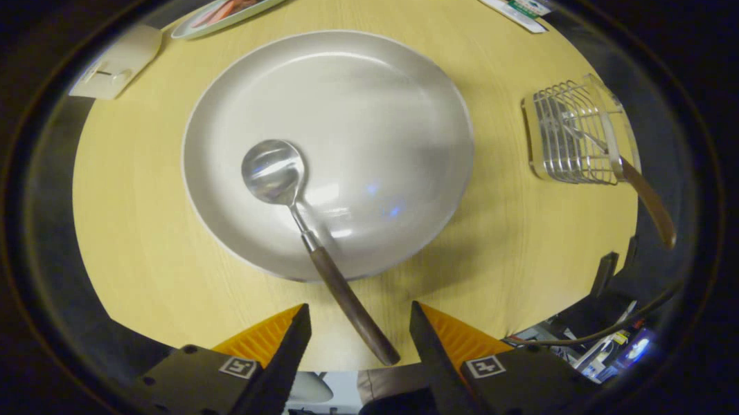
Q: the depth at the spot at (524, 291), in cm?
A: 19.4 cm
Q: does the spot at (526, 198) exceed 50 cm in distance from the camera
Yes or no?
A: No
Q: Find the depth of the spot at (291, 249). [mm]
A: 167 mm
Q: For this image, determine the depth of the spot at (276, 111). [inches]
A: 6.7 in
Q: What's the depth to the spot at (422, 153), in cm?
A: 17.6 cm
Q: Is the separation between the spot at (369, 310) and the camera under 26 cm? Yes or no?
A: Yes
